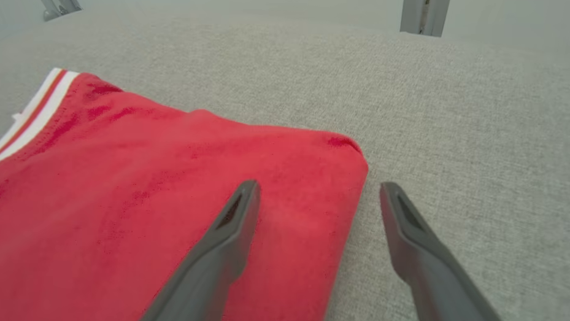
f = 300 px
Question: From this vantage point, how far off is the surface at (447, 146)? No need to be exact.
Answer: Approx. 7 inches

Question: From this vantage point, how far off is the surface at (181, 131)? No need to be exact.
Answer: Approx. 7 inches

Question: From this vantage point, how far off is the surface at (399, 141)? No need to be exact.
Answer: Approx. 7 inches

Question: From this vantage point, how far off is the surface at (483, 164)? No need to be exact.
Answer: Approx. 6 inches

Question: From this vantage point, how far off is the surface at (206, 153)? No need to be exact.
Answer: Approx. 6 inches

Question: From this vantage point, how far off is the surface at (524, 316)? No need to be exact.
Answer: Approx. 4 inches

